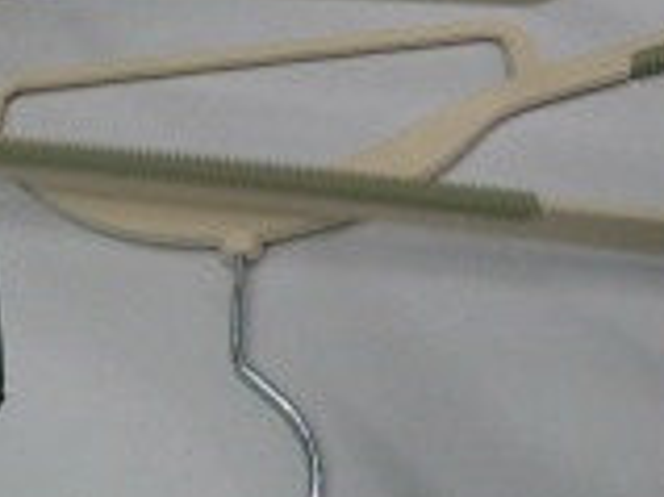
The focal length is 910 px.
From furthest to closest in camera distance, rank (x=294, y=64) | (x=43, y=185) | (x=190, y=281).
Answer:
(x=294, y=64) > (x=43, y=185) > (x=190, y=281)

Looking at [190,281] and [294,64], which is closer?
[190,281]

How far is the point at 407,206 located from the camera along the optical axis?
20.9 centimetres

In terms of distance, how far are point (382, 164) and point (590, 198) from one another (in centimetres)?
4.9

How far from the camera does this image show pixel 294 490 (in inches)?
6.84

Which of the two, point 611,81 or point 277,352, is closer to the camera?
point 277,352

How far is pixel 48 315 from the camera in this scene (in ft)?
0.672

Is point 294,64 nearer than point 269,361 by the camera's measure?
No

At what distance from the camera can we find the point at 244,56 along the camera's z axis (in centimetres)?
25.4

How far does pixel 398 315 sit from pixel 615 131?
0.242ft

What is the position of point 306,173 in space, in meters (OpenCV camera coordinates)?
(-0.006, -0.018, 0.215)

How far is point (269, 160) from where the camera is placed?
228mm

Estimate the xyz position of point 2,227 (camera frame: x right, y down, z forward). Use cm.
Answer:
(-8.3, -0.5, 22.4)

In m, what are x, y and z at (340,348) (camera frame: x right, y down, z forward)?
(0.001, 0.021, 0.192)

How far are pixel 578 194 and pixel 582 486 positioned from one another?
0.230ft

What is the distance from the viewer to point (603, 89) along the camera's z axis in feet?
0.758

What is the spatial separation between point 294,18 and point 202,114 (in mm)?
45

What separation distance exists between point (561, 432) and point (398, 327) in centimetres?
3.8

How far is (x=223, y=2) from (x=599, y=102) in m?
0.115

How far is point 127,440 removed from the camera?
0.183 metres

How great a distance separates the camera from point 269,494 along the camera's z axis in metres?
0.174

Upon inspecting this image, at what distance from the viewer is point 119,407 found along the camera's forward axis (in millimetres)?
188

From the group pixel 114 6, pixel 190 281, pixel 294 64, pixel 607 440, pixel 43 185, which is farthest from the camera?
pixel 114 6
